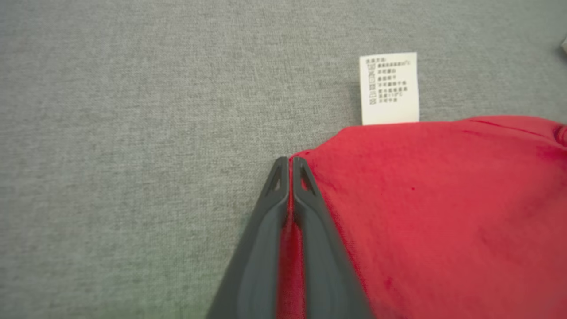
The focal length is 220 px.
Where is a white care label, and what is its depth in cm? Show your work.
Pixel: (388, 88)
Opposite edges: (387, 53), (391, 123)
Size in pixels = sqrt((391 - 387)**2 + (123 - 53)**2) = 70 px
True size ~ 3.2 cm
Depth = focal length * true size / size in pixels = 220 * 3.2 / 70 = 10.1 cm
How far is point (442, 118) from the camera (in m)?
0.116
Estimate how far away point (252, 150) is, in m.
0.098
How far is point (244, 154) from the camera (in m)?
0.097
